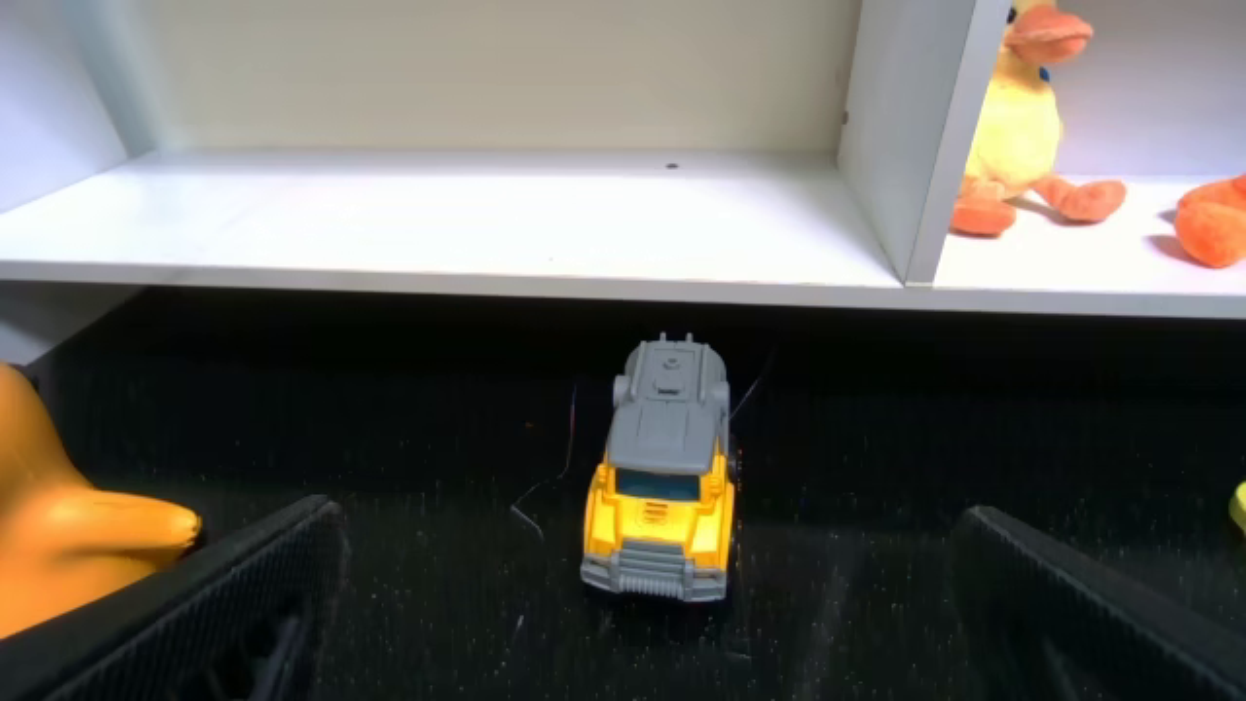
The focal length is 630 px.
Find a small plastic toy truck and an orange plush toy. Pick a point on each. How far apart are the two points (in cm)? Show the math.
Small plastic toy truck: pixel (659, 507), depth ≈ 24.3 cm
Orange plush toy: pixel (1213, 205), depth ≈ 27.8 cm
Gap in the image plane ≈ 27.9 cm
Depth gap = 27.8 - 24.3 = 3.5 cm
Total distance = √(gap in the image plane² + depth gap²) = √(27.9² + 3.5²) = 28.1 cm
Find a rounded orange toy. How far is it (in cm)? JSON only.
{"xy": [88, 538], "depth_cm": 21.3}
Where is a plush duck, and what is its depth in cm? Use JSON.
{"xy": [1015, 147], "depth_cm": 32.0}
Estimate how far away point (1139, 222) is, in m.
0.335
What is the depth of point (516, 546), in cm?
29.0
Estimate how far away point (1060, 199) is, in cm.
33.4
